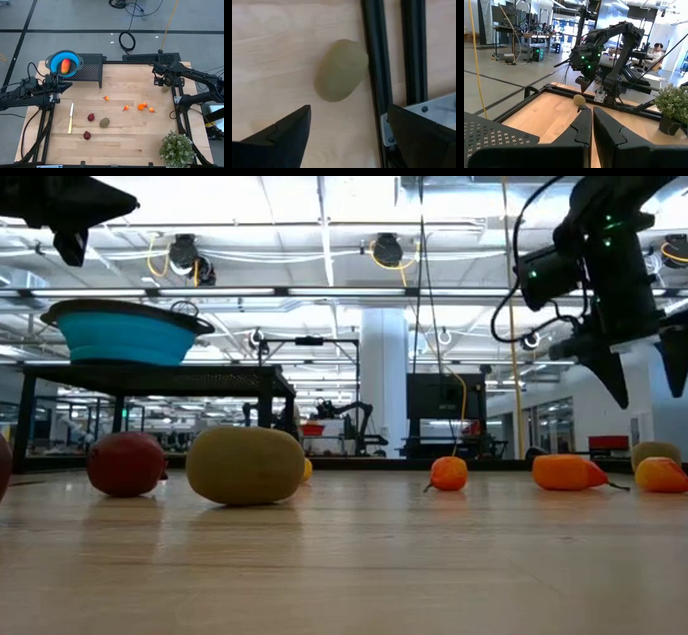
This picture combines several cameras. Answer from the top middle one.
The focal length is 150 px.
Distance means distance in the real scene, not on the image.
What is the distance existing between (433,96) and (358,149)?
14.5cm

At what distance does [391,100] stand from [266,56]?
0.18 metres

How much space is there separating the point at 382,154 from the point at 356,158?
0.04m

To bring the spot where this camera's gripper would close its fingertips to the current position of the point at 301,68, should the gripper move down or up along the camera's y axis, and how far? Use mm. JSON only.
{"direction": "up", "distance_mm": 39}

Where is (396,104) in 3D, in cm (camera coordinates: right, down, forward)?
(8.2, 3.3, 24.0)

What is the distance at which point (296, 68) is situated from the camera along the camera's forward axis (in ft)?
0.61

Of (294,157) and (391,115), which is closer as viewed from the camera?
(294,157)

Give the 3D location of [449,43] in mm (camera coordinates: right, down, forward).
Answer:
(158, -61, 234)

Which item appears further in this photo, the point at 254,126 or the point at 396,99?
the point at 396,99

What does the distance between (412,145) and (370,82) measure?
0.14 meters

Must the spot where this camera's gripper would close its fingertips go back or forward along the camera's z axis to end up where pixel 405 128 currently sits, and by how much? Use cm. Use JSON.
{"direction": "back", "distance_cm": 2.4}

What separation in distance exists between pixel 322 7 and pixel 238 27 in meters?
0.10

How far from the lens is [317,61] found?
0.630 ft

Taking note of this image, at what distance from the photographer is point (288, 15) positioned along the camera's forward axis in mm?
170

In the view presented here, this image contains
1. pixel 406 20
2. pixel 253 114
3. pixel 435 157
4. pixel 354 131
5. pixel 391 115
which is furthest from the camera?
pixel 354 131

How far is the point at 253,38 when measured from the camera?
165mm

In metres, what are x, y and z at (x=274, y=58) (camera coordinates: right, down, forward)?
(-0.083, -0.031, 0.176)

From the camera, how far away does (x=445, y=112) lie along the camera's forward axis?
24.1cm

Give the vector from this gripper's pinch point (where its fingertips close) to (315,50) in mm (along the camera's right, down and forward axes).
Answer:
(-40, -61, 79)

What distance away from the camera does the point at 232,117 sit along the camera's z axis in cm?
17.6

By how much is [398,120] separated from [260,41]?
16.6 centimetres

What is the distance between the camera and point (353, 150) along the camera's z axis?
23.8cm

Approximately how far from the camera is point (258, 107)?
18.3 cm

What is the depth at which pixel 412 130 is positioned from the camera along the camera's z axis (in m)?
0.08

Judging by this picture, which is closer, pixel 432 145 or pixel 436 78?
pixel 432 145

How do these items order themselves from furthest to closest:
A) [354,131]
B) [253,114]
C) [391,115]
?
[354,131], [253,114], [391,115]

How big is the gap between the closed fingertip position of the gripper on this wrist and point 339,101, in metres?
0.10
